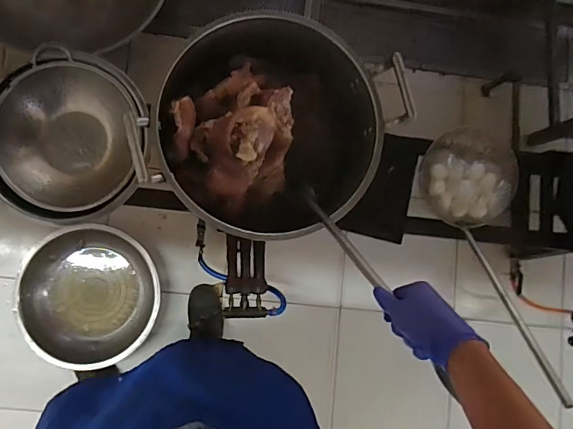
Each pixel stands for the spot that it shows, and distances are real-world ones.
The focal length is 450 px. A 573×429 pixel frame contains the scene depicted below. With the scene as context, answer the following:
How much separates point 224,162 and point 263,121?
0.103 meters

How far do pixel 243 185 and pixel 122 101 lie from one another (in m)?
0.431

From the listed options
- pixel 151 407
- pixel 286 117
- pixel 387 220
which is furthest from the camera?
pixel 387 220

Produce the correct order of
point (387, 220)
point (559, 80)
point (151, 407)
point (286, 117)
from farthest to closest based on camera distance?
1. point (559, 80)
2. point (387, 220)
3. point (286, 117)
4. point (151, 407)

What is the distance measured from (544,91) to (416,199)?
69.5 centimetres

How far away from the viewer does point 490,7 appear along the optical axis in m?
1.550

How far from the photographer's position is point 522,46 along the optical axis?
61.47 inches

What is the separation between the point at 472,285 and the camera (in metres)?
1.509

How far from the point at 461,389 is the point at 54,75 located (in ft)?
3.324

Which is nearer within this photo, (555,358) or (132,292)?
(132,292)

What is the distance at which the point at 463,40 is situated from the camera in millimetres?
1603

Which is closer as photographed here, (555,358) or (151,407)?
(151,407)

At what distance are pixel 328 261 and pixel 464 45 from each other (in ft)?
2.908

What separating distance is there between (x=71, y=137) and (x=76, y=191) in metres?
0.144

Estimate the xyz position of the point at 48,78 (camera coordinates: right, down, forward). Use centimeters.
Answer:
(-56.5, -32.2, 98.3)

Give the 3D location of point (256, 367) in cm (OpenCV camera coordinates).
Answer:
(-4.9, 23.1, 68.5)

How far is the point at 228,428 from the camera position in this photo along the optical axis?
462 mm

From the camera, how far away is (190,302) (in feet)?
4.477

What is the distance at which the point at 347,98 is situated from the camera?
3.106 feet

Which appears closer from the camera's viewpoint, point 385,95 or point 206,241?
point 385,95

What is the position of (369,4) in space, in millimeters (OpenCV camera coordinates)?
(284, -745, 1614)

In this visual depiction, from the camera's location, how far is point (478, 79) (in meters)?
1.512

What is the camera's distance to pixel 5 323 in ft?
4.163
